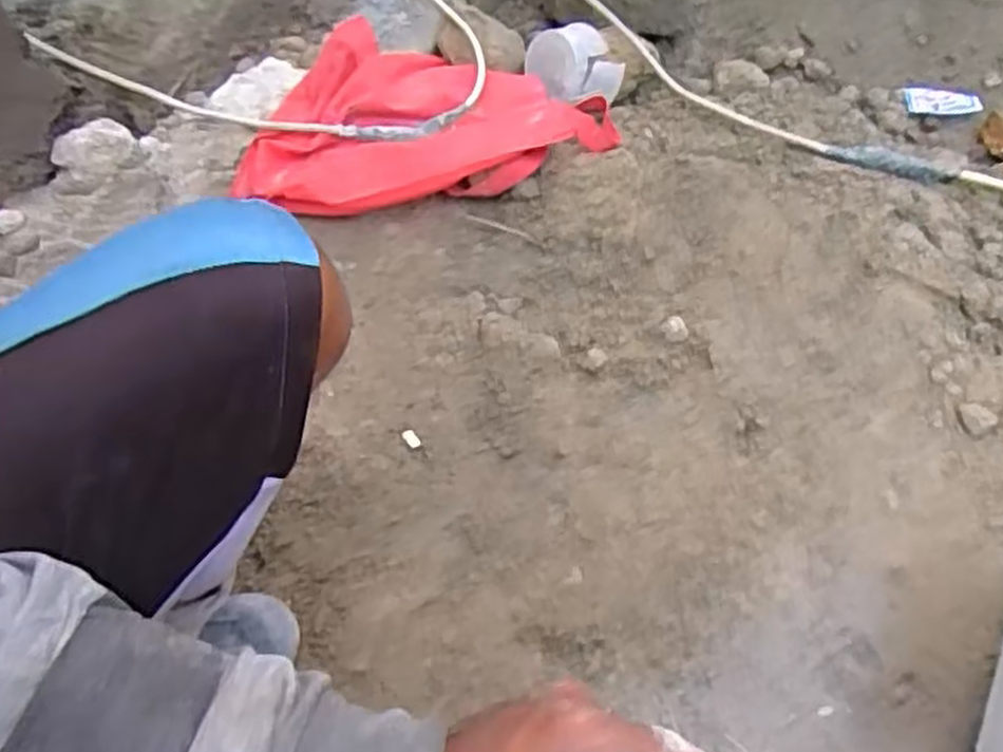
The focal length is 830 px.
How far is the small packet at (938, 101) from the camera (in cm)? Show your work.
Opposite edges: (902, 100), (983, 105)
Actual span ~ 10.2 cm
Span in pixels = sqrt((983 - 902)**2 + (105 - 100)**2) = 81 px
Distance from the camera = focal length * actual span / span in pixels = 830 * 10.2 / 81 = 104.5 cm
